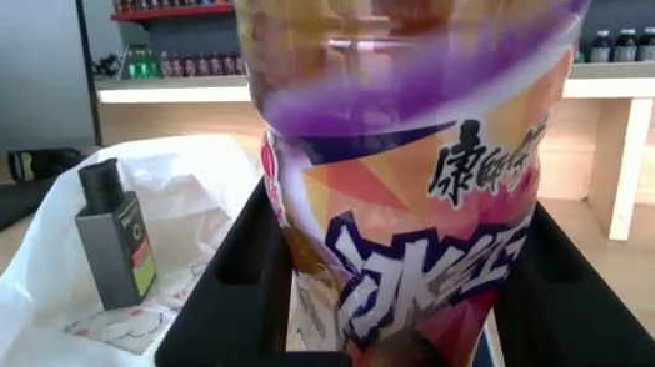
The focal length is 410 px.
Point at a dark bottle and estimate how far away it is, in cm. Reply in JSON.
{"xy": [111, 225], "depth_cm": 40.3}
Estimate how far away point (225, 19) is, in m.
2.043
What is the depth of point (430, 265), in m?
0.083
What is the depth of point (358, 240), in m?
0.081
